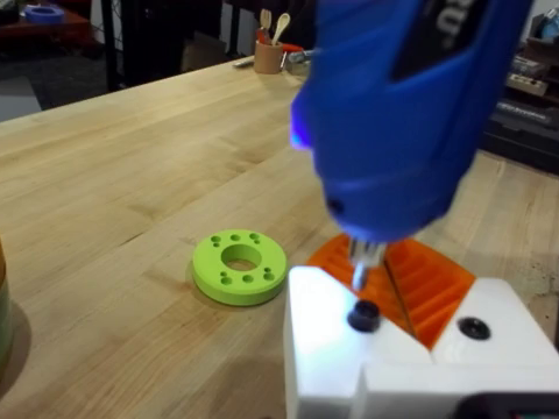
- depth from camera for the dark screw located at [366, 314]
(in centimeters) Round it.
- 9 cm
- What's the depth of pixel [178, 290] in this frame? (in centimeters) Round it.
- 36 cm
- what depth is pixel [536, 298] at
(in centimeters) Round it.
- 42 cm
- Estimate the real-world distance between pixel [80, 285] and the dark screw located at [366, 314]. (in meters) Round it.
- 0.32 m
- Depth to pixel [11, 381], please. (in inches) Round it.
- 11 in
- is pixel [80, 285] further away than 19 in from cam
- no
